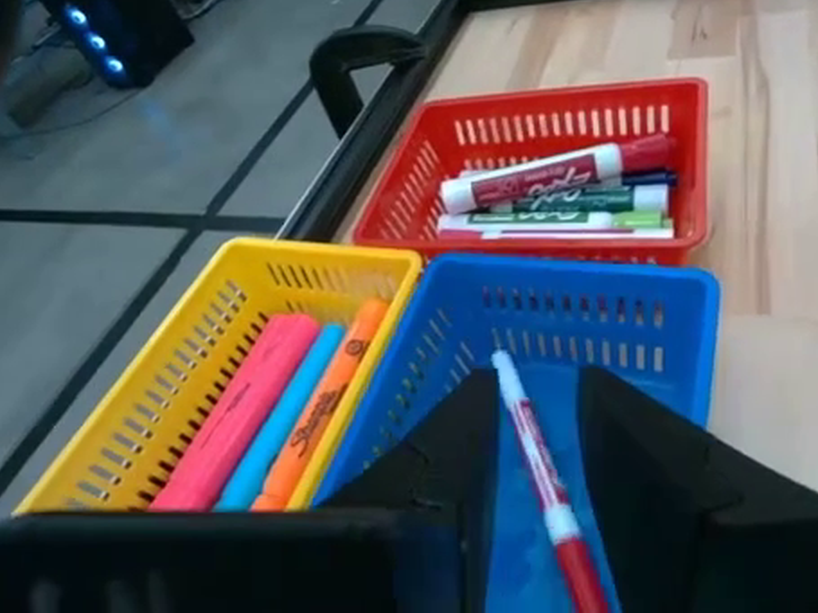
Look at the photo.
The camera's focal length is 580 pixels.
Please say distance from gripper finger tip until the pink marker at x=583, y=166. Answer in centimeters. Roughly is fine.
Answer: Approximately 21 centimetres.
